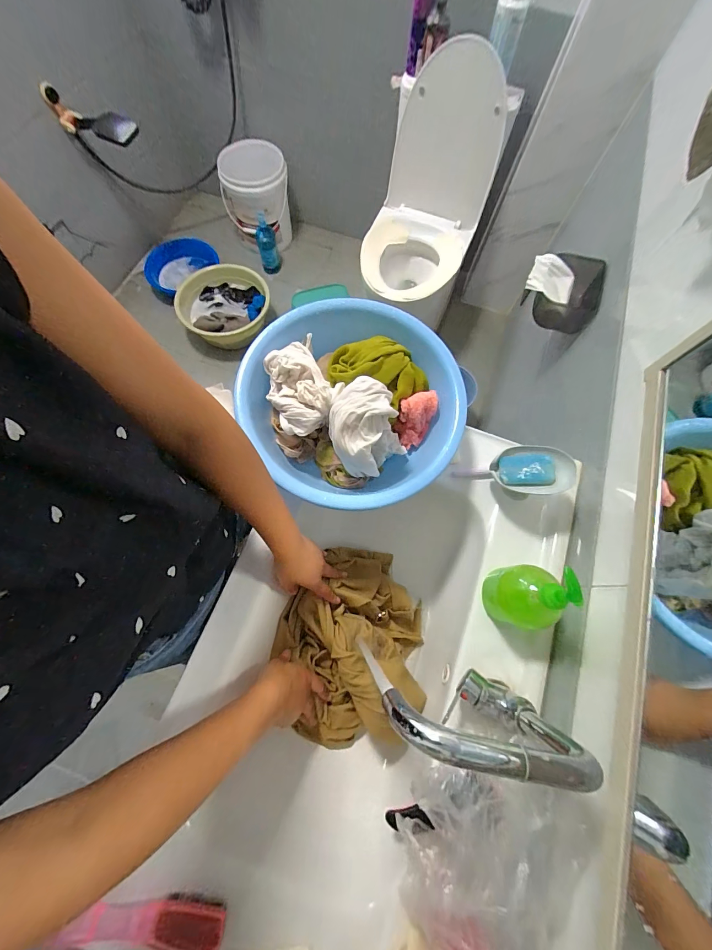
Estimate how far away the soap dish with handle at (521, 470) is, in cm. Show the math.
Opposite edges: (450, 473), (576, 482)
Actual size ≈ 20.6 cm
Size in pixels = √((576 - 450)² + (482 - 473)²) = 126 px
Focal length ≈ 340 px
Depth = focal length · actual size / size in pixels = 340 · 20.6 / 126 = 55.6 cm
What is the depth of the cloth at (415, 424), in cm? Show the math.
Opposite edges: (426, 391), (407, 451)
Actual size ≈ 10.6 cm
Size in pixels = √((426 - 407)² + (451 - 391)²) = 63 px
Depth = focal length · actual size / size in pixels = 340 · 10.6 / 63 = 57.2 cm
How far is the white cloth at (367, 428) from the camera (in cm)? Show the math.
Opposite edges: (367, 376), (367, 479)
Actual size ≈ 15.6 cm
Size in pixels = 479 - 376 = 103 px
Depth = focal length · actual size / size in pixels = 340 · 15.6 / 103 = 51.5 cm
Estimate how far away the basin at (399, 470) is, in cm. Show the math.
Opposite edges: (233, 404), (467, 404)
Actual size ≈ 37.3 cm
Size in pixels = 467 - 233 = 234 px
Depth = focal length · actual size / size in pixels = 340 · 37.3 / 234 = 54.2 cm
